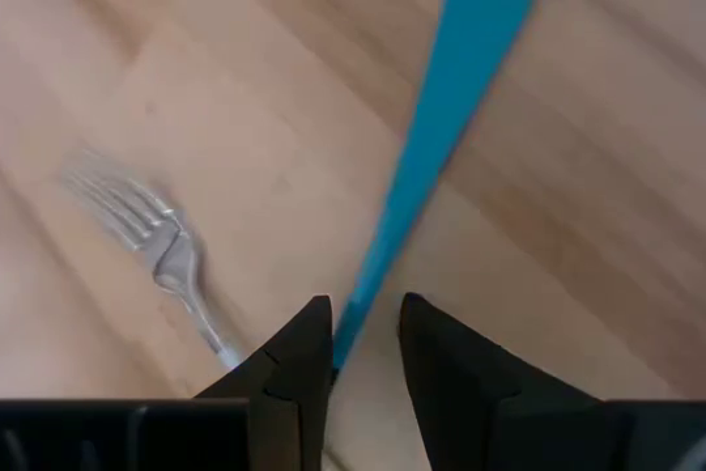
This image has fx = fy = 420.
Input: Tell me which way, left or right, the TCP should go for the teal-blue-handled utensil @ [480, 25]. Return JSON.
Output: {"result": "right"}
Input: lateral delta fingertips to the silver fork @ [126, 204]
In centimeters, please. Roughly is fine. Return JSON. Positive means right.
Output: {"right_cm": -8}
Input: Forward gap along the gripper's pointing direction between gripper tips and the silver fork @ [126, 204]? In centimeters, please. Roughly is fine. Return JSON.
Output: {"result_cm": 5}
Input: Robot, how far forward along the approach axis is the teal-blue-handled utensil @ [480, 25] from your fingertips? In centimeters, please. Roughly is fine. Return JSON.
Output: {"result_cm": 2}
